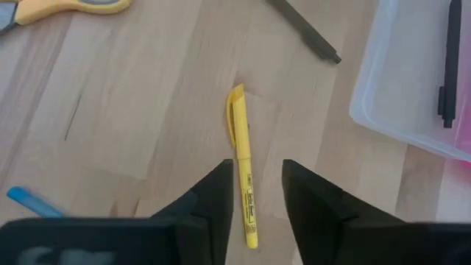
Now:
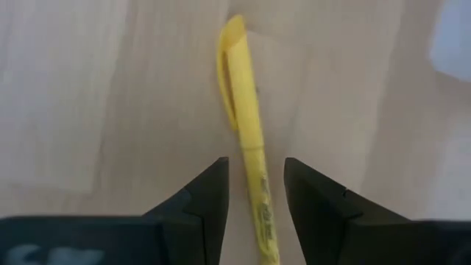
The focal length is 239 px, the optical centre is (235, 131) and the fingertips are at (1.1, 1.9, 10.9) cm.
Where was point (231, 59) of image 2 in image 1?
[235, 107]
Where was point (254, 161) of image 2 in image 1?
[244, 166]
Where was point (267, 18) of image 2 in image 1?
[257, 85]
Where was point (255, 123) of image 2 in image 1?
[246, 143]
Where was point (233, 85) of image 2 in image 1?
[235, 121]
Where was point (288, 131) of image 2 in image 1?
[265, 150]
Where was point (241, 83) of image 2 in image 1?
[239, 120]
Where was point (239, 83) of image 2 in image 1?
[238, 120]
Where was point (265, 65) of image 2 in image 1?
[254, 112]
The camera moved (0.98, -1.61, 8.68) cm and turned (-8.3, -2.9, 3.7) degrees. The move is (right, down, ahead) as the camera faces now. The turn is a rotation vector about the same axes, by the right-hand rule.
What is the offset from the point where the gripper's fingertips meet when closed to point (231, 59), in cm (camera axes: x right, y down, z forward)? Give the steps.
In image 1: (235, 107)
Lens distortion: small
Without the rotation = (235, 107) rotated by (8.3, 2.9, -3.7) degrees = (245, 71)
Parallax in x = 245 - 231 = 14 px
Pixels from centre = 245 - 235 = 10 px
Depth = (focal length · move right - pixels from centre · move ahead) / parallax = (239 · 0.98 - 10 · 8.68) / 14 = (234.22 - 86.8) / 14 = 147.42 / 14 = 10.5 cm
Right of the camera = (x - centre x) · depth / focal length = (231 - 235) · 10.5 / 239 = -0.2 cm
Down from the camera = (y - centre y) · depth / focal length = (59 - 131) · 10.5 / 239 = -3.2 cm
Offset = (right, down, depth) - fingertips = (-0.2, -3.2, 10.5) - (1.1, 1.9, 10.9) = (-1.3, -5.1, -0.4) cm
Would closing now pinch that exact spot? no
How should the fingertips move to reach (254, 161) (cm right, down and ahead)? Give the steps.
In image 1: (244, 166)
Lens distortion: small
Without the rotation = (244, 166) rotated by (8.3, 2.9, -3.7) degrees = (257, 130)
Parallax in y = 130 - 161 = -31 px
Pixels from centre = 130 - 131 = -1 px
Depth = (focal length · move down - pixels from centre · move ahead) / parallax = (239 · (-1.61) - (-1) · 8.68) / (-31) = (-384.79 - (-8.68)) / (-31) = -376.11 / (-31) = 12.1 cm
Right of the camera = (x - centre x) · depth / focal length = (254 - 235) · 12.1 / 239 = 1.0 cm
Down from the camera = (y - centre y) · depth / focal length = (161 - 131) · 12.1 / 239 = 1.5 cm
Offset = (right, down, depth) - fingertips = (1.0, 1.5, 12.1) - (1.1, 1.9, 10.9) = (-0.1, -0.4, 1.2) cm
Would closing now pinch that exact spot? maybe
